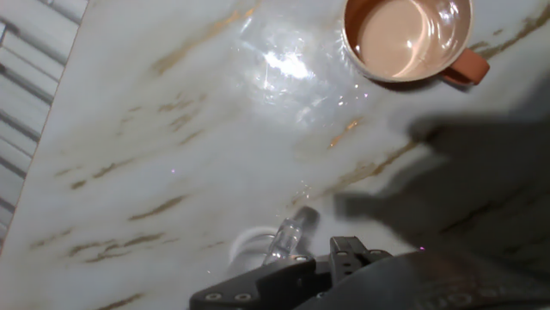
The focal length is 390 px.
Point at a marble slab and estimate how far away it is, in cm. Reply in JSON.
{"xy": [220, 123], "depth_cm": 38.9}
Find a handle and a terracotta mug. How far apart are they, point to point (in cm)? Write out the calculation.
Handle: pixel (467, 71), depth ≈ 26.7 cm
Terracotta mug: pixel (406, 34), depth ≈ 34.4 cm
Offset across the image ≈ 5.2 cm
Depth offset = 34.4 - 26.7 = 7.7 cm
Total distance = √(offset across the image² + depth offset²) = √(5.2² + 7.7²) = 9.3 cm
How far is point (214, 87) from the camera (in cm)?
38.4
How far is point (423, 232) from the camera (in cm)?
37.6
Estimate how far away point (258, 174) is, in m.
0.391
